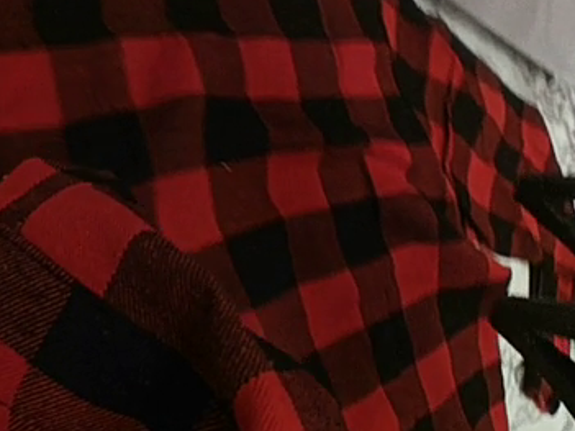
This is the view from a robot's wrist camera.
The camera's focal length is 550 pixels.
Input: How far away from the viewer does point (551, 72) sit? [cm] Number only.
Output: 53.8
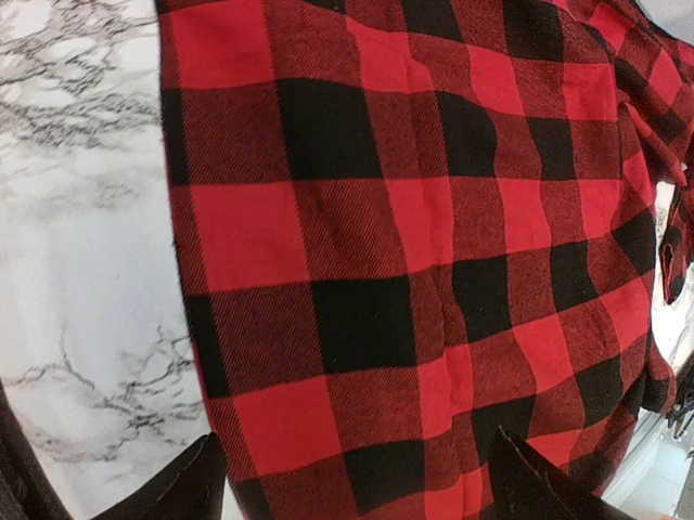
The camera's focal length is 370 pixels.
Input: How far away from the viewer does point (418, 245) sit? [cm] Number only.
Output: 15.3
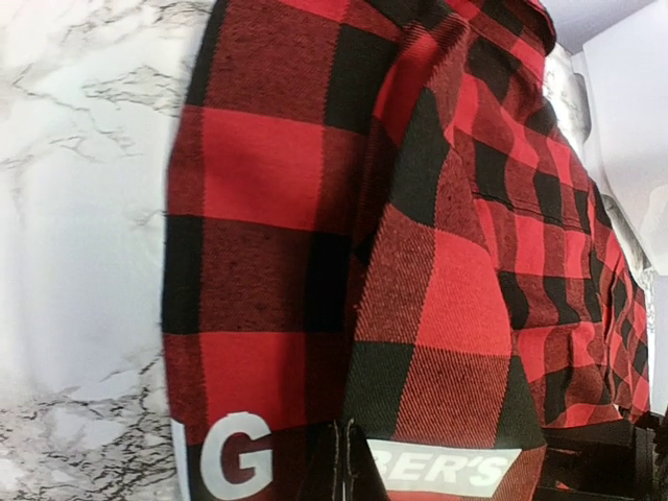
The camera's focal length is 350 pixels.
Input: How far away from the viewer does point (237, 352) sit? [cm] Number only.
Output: 11.6
